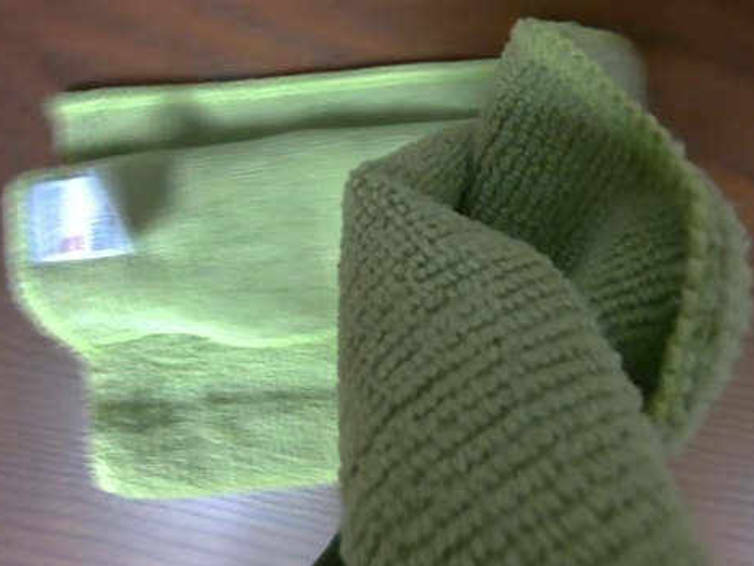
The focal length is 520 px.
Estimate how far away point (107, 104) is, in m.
0.146
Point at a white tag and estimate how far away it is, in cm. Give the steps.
Location: (79, 233)
Opposite edges: (31, 224), (117, 211)
Apparent size = sqrt((117 - 31)**2 + (224 - 211)**2) = 87 px
Actual size ~ 2.5 cm
Depth = focal length * actual size / apparent size = 520 * 2.5 / 87 = 14.9 cm
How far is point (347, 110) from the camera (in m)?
0.149
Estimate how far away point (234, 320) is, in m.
0.166
